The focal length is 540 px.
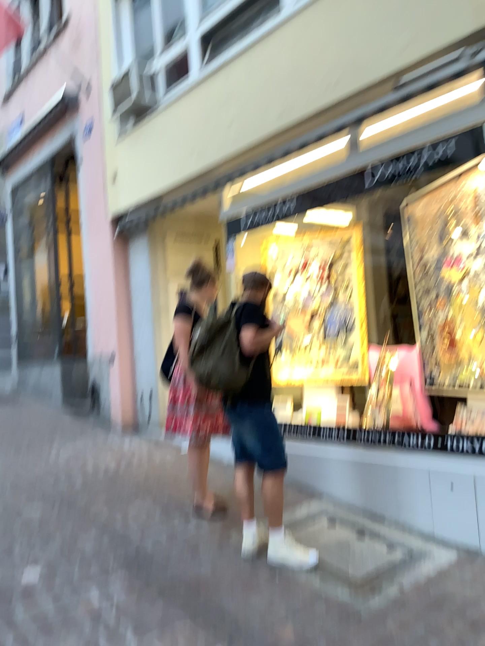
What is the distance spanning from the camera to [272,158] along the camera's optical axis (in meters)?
4.07

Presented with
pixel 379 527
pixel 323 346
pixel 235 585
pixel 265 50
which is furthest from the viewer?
pixel 323 346

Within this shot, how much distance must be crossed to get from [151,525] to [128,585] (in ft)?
1.66

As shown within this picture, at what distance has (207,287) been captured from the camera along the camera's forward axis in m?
3.85

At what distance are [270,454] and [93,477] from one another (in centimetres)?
160

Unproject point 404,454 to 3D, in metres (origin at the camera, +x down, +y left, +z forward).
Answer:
(0.89, -1.05, 3.48)

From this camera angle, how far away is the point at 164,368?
3.74 meters

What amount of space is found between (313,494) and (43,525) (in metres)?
1.91

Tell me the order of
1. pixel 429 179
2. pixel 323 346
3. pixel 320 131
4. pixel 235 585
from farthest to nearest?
pixel 323 346 > pixel 320 131 > pixel 429 179 > pixel 235 585

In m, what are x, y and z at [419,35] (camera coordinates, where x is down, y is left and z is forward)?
(-1.66, -1.05, 3.18)

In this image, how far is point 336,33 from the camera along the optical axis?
11.8 feet

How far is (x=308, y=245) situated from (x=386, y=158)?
1252 mm

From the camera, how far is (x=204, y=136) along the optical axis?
4660 mm

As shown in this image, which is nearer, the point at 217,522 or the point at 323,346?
the point at 217,522

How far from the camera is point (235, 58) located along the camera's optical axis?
4418mm

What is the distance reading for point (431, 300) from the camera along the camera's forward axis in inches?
151

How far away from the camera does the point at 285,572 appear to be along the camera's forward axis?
2.86 metres

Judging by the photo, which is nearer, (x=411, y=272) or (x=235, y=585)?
(x=235, y=585)

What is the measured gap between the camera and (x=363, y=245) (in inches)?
182

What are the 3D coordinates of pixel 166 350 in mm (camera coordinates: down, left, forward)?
(240, 514, 3711)

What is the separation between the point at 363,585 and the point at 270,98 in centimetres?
332

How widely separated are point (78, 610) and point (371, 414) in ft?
8.74

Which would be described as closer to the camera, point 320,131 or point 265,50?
point 320,131
